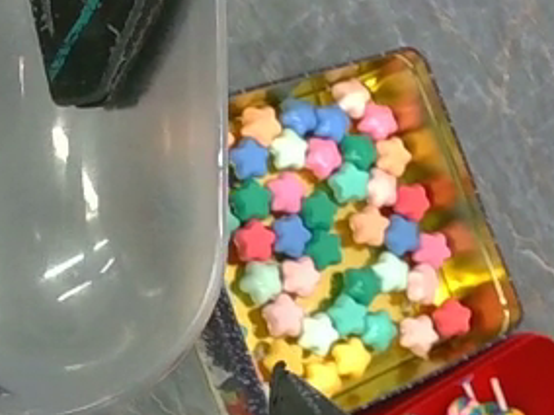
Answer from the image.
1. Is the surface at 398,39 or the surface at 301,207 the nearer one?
the surface at 301,207
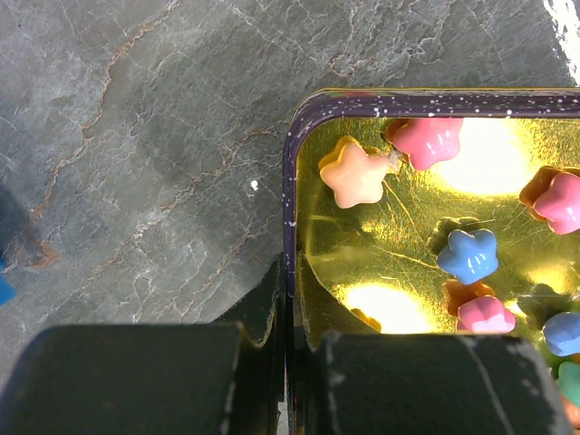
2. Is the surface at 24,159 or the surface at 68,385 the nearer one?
the surface at 68,385
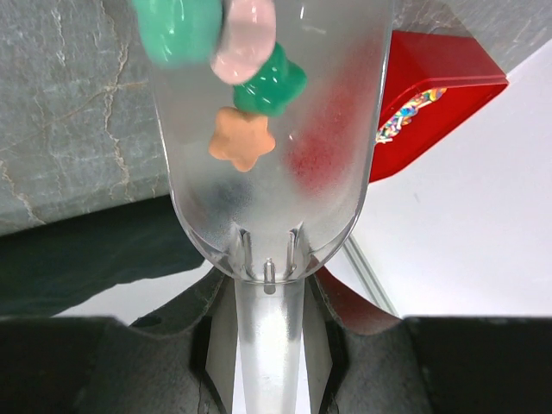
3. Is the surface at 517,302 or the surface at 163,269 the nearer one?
the surface at 163,269
